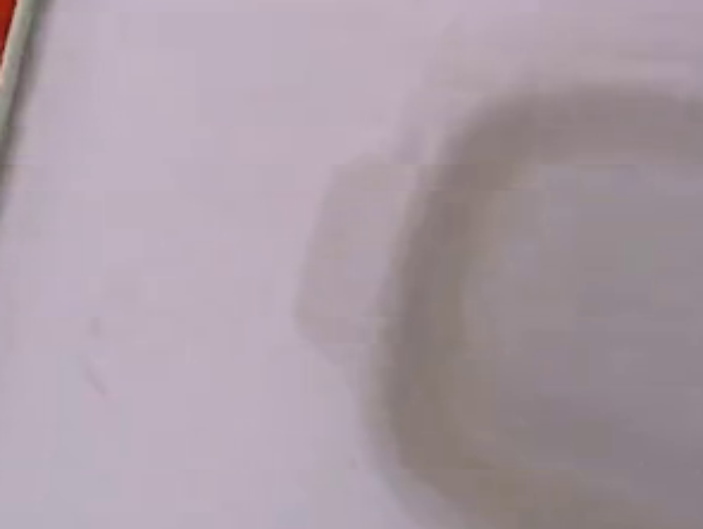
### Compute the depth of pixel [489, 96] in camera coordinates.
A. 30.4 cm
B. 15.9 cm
A

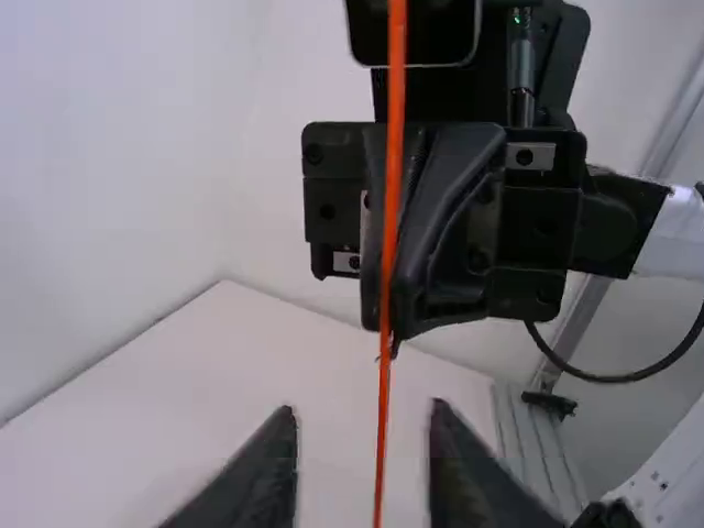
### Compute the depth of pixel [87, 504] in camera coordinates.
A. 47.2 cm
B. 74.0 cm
A

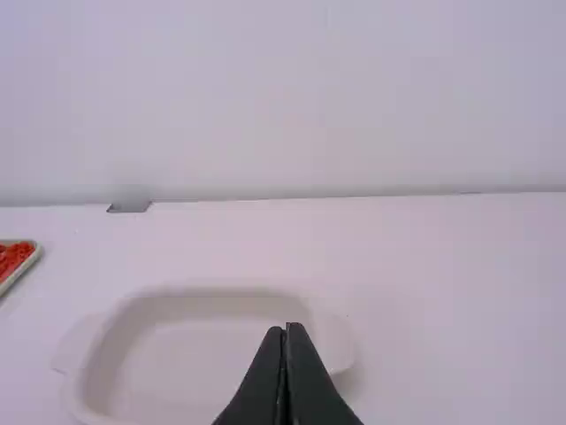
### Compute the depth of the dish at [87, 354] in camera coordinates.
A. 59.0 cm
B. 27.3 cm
B

